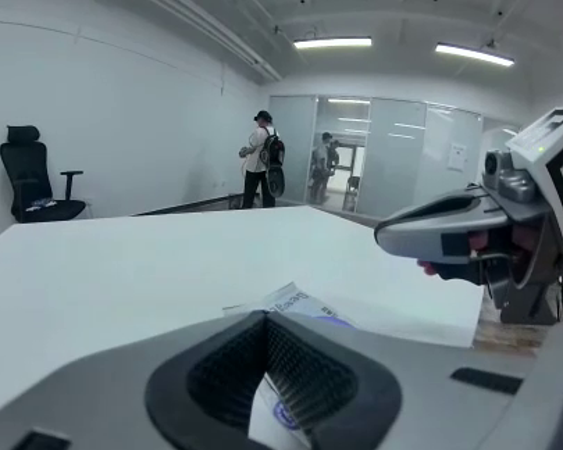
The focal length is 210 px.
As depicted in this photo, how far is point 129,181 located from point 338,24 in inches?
168.10

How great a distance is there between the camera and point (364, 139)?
3823 millimetres

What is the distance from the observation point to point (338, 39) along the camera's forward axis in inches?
94.53

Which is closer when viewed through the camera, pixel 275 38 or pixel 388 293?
pixel 388 293

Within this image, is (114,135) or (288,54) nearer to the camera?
(114,135)

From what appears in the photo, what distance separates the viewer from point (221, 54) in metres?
2.859

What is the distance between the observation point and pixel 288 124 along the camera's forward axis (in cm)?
427.5

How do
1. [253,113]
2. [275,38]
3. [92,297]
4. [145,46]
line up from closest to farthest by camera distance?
[92,297] < [145,46] < [275,38] < [253,113]

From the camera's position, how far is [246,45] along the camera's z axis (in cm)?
257.0

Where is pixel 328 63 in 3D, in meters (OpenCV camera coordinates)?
(1.020, -3.280, 3.590)

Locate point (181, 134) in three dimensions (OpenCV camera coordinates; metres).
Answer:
(-1.433, -1.314, 2.673)

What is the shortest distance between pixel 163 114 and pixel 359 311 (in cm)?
305.6

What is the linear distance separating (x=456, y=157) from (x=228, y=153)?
4308mm

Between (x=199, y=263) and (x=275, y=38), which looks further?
(x=275, y=38)

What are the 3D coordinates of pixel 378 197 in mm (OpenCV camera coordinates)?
(1915, -518, 3952)

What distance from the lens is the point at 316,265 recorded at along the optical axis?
0.339 m

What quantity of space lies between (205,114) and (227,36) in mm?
1239

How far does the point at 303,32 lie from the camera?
3129mm

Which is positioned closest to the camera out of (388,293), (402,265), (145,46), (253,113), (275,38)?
(388,293)

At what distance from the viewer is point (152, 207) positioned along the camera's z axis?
8.410ft

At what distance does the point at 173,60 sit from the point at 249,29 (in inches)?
70.75

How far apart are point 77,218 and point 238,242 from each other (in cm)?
239.2

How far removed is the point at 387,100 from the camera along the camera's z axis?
3.433 meters
